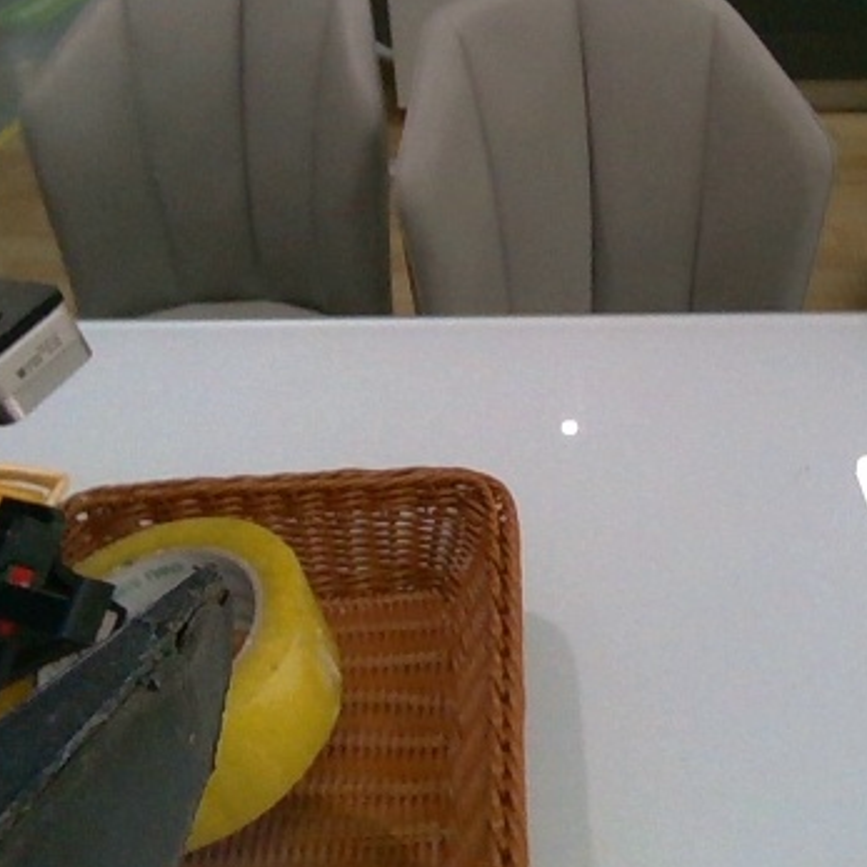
Input: Seen from my wrist camera, is the basket located at x=440, y=768 above or below my line, and how far?
Output: 304 mm down.
Input: How should the TCP move vertically in its camera image, up or down, to point straight at the tape located at x=278, y=670?
Output: Down.
Input: Left or right of the claw is the basket located at x=440, y=768?
Output: Left.
Input: How far in front of the end effector tip, along its axis, is the tape located at x=278, y=670?
Output: Roughly 195 mm.
Input: Forward gap along the gripper's axis between gripper tips and the basket located at x=440, y=768?
Output: Roughly 223 mm.
